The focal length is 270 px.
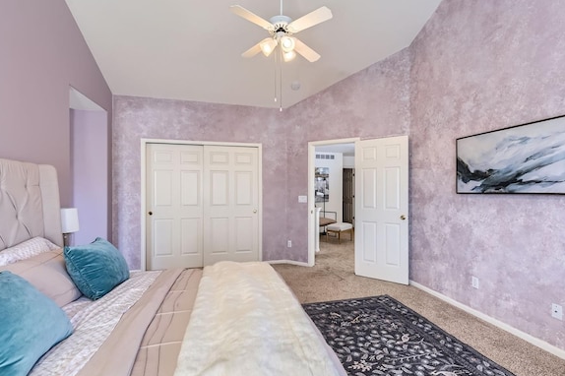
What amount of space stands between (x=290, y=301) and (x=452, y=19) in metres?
3.37

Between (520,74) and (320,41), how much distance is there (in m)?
2.06

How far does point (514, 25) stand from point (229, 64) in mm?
3007

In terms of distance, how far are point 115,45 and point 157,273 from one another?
273 centimetres

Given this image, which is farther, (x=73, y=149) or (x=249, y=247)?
(x=249, y=247)

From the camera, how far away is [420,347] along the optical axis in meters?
2.03

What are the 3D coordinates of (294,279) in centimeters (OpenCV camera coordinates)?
(17, 126, 368)

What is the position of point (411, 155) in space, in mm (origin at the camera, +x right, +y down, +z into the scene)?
(1732, -437, 3544)

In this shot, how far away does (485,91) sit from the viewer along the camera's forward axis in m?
2.52

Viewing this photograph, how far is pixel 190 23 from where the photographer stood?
9.79 feet

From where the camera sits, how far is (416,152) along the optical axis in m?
3.46

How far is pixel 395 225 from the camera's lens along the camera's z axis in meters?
3.56

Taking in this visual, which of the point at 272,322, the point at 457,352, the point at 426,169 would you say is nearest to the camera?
the point at 272,322

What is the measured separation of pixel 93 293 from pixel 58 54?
2277mm

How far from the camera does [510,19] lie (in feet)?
7.57

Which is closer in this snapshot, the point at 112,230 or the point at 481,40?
the point at 481,40

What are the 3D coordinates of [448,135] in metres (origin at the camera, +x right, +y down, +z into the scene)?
(1.87, -0.59, 2.97)

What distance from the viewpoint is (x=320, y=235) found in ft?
22.9

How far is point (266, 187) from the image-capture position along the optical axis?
14.7 ft

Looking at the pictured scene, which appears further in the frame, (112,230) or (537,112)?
(112,230)

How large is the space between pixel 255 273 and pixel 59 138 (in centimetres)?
225

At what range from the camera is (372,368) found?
1812mm

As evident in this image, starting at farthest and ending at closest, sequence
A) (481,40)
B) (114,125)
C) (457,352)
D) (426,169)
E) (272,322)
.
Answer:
(114,125) → (426,169) → (481,40) → (457,352) → (272,322)
